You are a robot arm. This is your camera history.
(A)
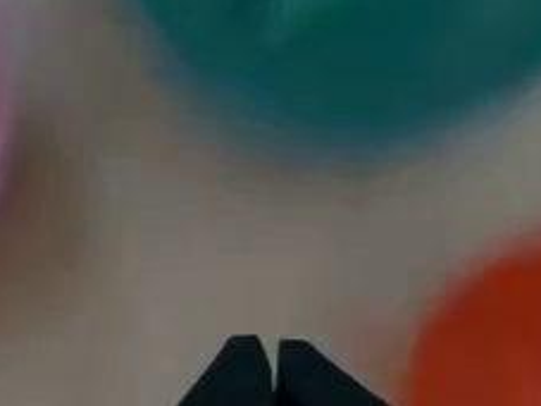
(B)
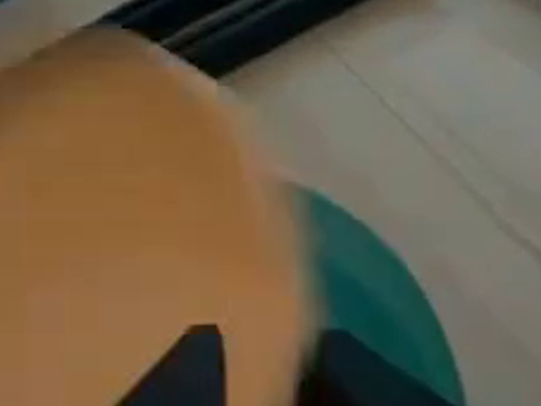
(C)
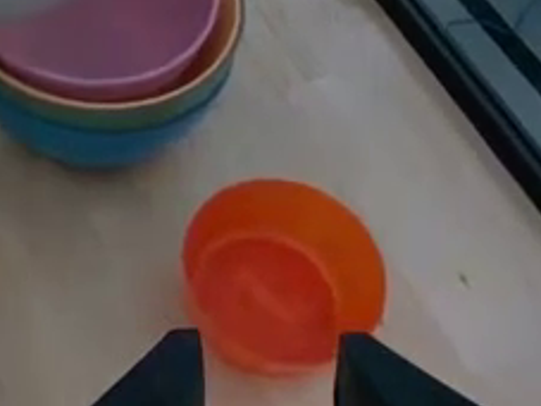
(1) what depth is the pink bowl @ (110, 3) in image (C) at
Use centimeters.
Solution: 46.1 cm
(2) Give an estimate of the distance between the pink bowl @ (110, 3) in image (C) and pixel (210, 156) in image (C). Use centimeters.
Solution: 12.0 cm
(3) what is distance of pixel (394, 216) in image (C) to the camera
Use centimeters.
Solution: 53.8 cm
